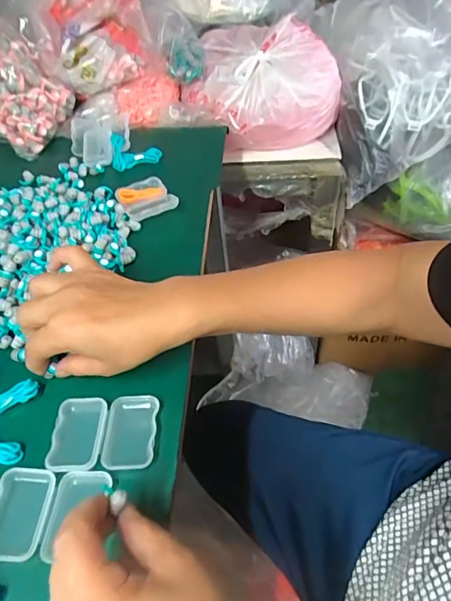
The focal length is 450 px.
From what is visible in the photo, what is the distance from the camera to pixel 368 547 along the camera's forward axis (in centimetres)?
37.1

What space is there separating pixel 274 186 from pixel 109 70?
0.964 ft

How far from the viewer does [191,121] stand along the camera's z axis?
644mm

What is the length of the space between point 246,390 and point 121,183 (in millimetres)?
609

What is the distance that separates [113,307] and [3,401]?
0.407ft

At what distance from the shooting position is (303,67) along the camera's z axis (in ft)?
2.09

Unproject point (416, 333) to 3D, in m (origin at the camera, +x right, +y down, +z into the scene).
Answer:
(0.156, 0.027, 0.361)

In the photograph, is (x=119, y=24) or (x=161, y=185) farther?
(x=119, y=24)

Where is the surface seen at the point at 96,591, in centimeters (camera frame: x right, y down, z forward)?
(-5.6, 12.6, 19.6)

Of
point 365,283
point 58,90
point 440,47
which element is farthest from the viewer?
point 440,47

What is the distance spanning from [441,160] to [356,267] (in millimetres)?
533

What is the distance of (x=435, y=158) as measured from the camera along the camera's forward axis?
0.75m

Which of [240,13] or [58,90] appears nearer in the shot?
[58,90]

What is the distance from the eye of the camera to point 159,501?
1.009 feet

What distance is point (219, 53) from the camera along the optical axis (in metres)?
0.68

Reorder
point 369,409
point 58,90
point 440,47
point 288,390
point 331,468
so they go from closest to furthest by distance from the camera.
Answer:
1. point 331,468
2. point 58,90
3. point 440,47
4. point 288,390
5. point 369,409

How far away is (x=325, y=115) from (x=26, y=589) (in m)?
0.66

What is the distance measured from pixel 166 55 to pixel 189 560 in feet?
2.31

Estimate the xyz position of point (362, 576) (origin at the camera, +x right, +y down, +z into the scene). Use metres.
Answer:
(0.111, 0.225, 0.362)

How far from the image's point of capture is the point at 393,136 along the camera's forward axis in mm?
698

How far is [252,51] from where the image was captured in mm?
652

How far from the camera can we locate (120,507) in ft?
0.83
